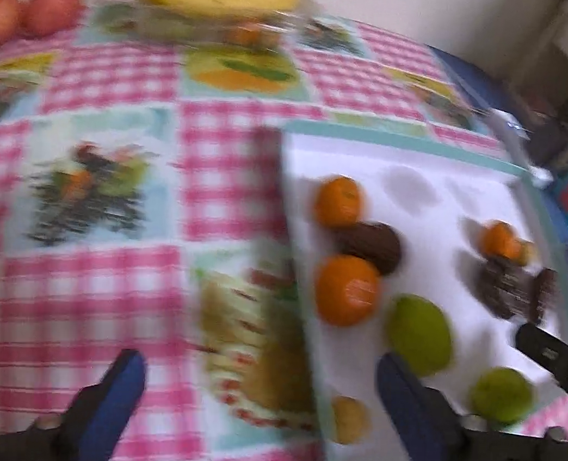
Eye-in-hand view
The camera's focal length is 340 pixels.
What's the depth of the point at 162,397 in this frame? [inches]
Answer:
The point at 162,397 has a depth from the camera of 6 inches.
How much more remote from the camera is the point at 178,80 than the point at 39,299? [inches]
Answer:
Compared with the point at 39,299, the point at 178,80 is farther from the lens by 4 inches.
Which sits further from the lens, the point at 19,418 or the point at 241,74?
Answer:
Seen from the camera, of the point at 241,74 and the point at 19,418 the further one is the point at 241,74.
